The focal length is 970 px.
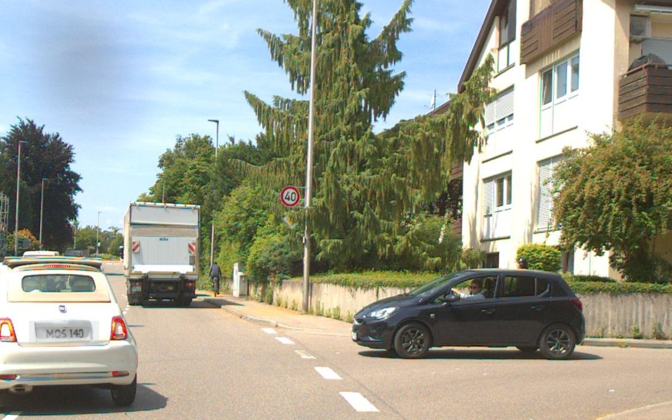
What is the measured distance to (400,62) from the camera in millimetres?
35782

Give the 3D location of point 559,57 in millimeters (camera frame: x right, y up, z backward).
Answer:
(6661, 4316, -29906)

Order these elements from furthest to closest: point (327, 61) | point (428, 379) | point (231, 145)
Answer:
point (231, 145), point (327, 61), point (428, 379)

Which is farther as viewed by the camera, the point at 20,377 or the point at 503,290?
the point at 503,290

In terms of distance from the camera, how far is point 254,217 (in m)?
41.6

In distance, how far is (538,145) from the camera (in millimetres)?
31195

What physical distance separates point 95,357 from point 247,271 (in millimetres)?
29339

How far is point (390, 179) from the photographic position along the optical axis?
30.0 meters

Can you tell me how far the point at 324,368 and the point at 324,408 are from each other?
13.9 ft

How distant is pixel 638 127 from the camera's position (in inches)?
1062

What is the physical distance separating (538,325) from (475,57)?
21.7 meters

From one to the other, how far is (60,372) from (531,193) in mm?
23941

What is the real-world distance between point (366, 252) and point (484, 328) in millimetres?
13169

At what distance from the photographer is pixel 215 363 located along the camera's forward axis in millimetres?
14853

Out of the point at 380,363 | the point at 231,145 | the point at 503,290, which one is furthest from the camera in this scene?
the point at 231,145

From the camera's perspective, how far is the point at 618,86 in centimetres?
2647

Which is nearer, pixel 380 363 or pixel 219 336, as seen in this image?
pixel 380 363

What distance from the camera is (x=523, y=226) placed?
31974mm

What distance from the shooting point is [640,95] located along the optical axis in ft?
83.0

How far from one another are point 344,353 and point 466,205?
2099cm

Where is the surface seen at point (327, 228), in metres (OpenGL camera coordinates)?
(-0.25, -0.51, -28.50)

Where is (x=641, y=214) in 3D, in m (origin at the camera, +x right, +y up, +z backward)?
(6.60, -0.11, -21.68)

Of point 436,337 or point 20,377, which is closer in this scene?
point 20,377
